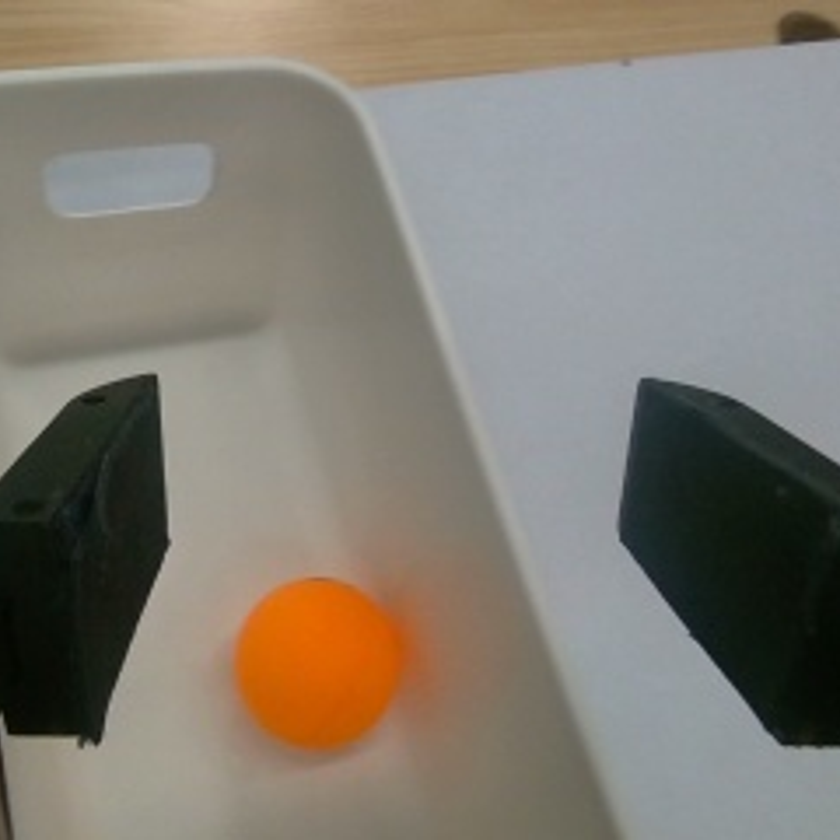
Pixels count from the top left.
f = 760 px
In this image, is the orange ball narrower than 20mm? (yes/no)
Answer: no
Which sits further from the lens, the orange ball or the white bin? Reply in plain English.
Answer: The white bin, it's more distant.
